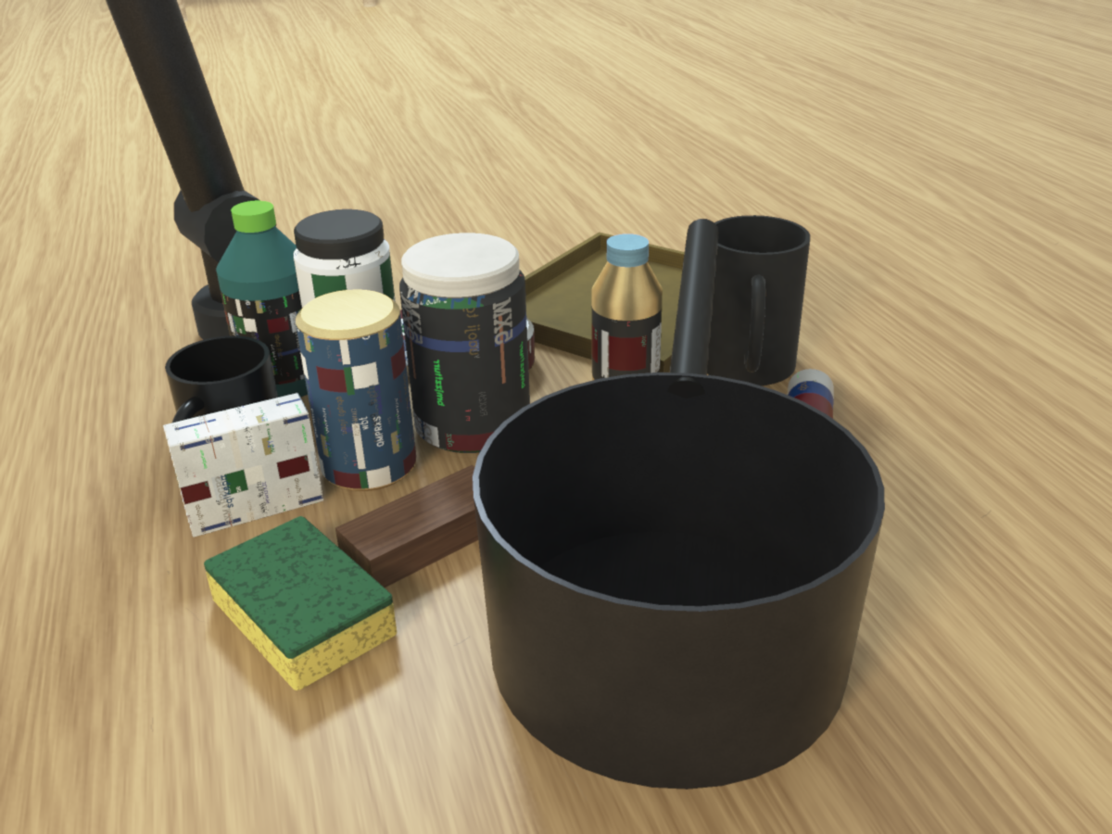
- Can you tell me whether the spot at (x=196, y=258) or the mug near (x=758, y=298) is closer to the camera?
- The nearer one is the mug near (x=758, y=298).
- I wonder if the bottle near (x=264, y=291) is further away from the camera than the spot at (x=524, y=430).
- Yes
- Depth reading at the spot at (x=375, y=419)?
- Roughly 671 millimetres from the viewpoint.
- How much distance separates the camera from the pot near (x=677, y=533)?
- Somewhere near 650 millimetres.
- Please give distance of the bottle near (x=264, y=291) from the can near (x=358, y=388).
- Close to 152 millimetres.
